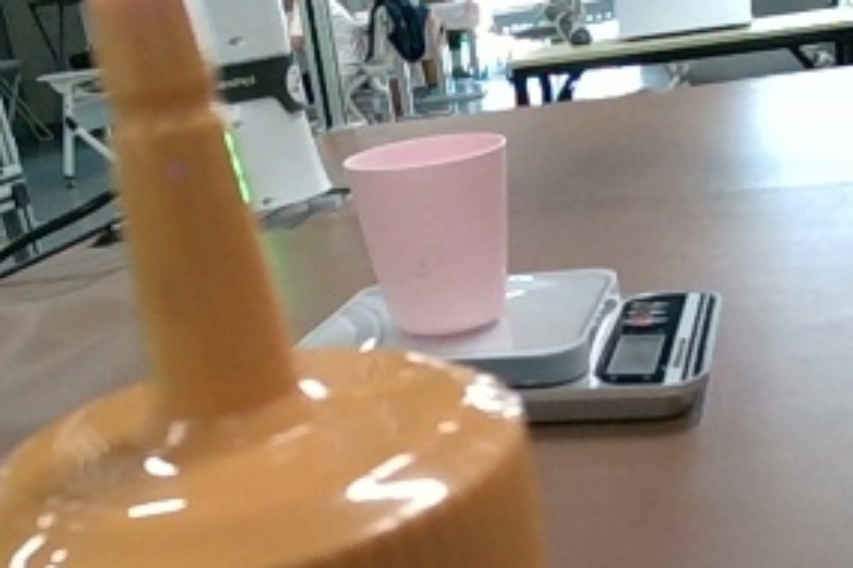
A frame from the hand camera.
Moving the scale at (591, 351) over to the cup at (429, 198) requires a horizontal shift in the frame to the left.
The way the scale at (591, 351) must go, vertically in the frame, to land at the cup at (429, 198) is up.
